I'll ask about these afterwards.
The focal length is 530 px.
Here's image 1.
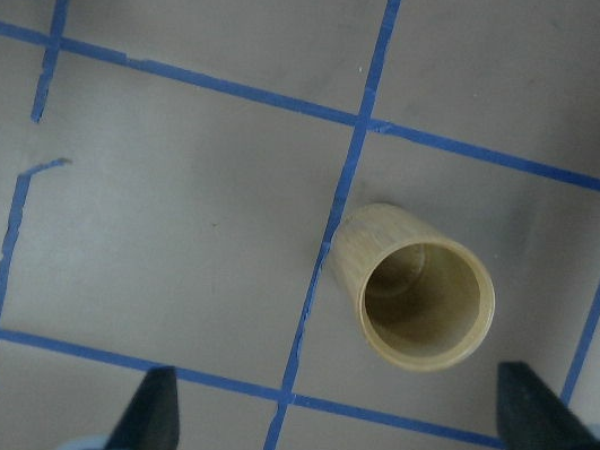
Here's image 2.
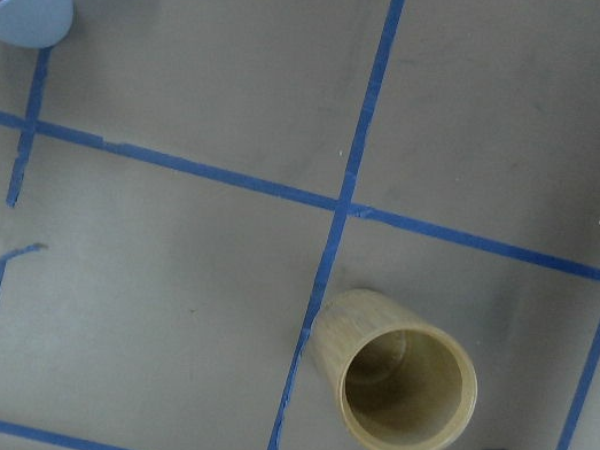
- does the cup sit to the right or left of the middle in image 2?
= right
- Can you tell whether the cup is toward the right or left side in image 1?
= right
